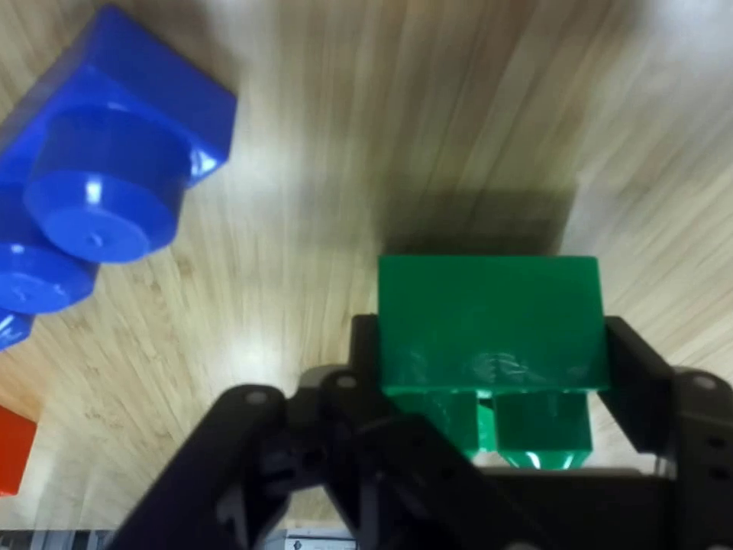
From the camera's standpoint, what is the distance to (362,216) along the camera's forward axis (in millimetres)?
162

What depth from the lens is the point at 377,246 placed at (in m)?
0.175

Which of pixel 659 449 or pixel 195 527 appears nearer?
pixel 195 527

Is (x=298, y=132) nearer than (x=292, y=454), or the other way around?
(x=292, y=454)

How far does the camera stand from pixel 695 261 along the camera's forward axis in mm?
182

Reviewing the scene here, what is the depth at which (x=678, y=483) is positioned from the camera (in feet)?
0.272

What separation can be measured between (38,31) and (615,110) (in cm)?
12.4

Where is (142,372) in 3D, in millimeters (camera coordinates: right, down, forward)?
(-102, 45, 261)

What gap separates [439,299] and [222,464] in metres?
0.077

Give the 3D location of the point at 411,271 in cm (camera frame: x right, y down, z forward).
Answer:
(1.3, -0.1, 15.6)

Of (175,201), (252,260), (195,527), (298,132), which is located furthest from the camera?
(252,260)

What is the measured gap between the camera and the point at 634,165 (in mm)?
144

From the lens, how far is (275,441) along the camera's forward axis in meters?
0.110

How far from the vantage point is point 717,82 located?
0.121 metres

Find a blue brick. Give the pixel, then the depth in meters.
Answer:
(105, 153), 0.103 meters

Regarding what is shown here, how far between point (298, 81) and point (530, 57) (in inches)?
1.95

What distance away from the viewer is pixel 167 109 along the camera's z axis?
10.9 centimetres

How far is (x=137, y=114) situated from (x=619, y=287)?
0.164m
